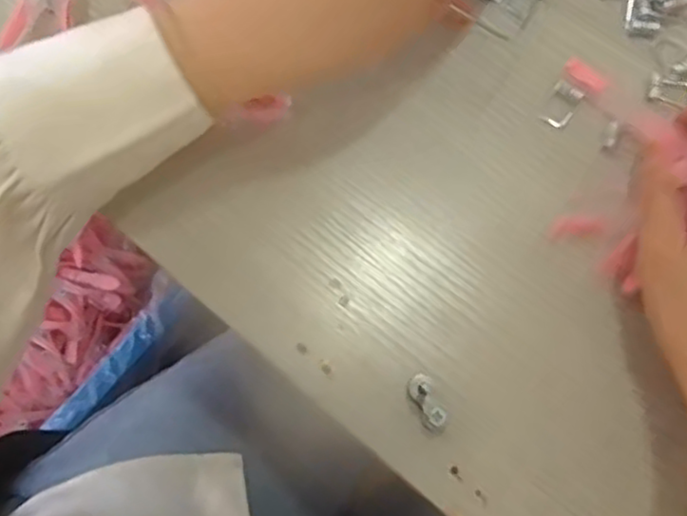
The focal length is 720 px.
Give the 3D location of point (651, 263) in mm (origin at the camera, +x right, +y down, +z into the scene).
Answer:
(126, 2, 298)

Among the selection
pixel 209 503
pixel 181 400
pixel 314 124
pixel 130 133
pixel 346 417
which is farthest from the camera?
pixel 181 400

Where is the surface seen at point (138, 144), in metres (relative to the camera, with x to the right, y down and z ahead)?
(-0.081, -0.045, 0.280)

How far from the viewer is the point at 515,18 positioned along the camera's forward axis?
36.0 centimetres

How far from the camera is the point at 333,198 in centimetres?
33.9

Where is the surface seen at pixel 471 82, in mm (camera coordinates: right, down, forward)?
(64, -87, 354)

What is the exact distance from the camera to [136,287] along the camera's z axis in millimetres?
746

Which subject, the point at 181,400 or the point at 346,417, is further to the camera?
the point at 181,400

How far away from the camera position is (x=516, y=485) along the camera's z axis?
314mm

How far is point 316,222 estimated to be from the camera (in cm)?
33.5

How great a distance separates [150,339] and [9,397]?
152mm

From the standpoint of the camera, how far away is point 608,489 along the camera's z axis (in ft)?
1.03

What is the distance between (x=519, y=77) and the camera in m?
0.35

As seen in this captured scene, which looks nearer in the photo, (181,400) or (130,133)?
(130,133)

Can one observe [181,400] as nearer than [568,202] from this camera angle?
No

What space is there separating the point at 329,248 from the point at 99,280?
458 mm

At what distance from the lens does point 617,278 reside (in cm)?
32.8

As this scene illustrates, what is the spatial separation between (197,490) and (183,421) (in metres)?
0.05

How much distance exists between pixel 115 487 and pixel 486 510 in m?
0.26

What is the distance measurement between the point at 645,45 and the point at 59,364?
58.7 centimetres

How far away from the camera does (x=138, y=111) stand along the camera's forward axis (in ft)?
0.88

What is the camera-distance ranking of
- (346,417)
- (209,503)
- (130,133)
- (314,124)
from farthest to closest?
1. (209,503)
2. (314,124)
3. (346,417)
4. (130,133)

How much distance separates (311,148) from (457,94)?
78 millimetres
